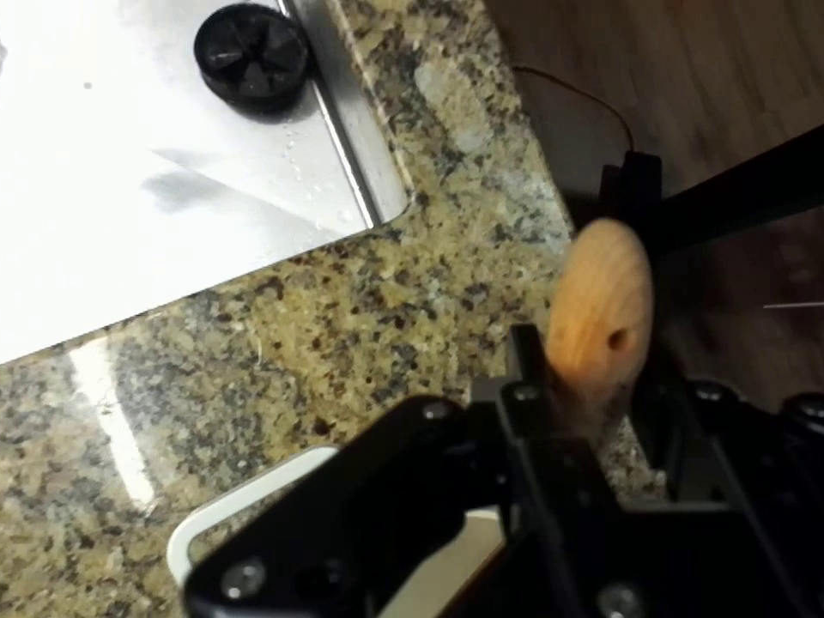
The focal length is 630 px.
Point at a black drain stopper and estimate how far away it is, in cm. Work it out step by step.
Location: (251, 52)
Endpoints: (198, 30), (303, 82)
Size in pixels = sqrt((303 - 198)^2 + (82 - 30)^2) = 117 px
True size: about 8.6 cm
Depth = focal length * true size / size in pixels = 630 * 8.6 / 117 = 46.3 cm
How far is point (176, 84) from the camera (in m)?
0.504
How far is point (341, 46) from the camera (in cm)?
39.5
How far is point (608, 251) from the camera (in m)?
0.142
